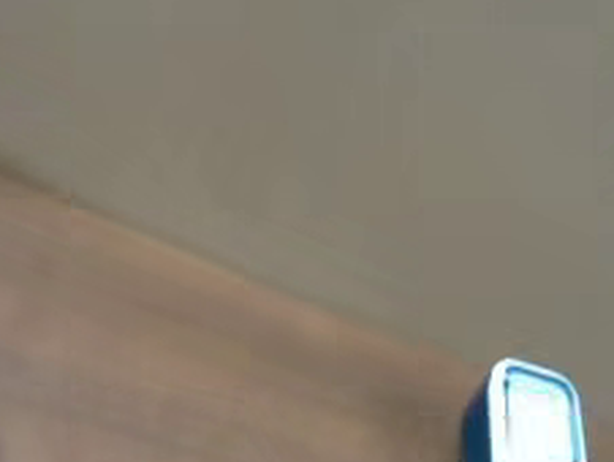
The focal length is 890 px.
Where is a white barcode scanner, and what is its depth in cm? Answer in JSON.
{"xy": [522, 441], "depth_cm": 70.1}
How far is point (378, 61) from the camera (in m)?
0.745
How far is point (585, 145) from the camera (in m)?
0.778
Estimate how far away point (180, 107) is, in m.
0.763
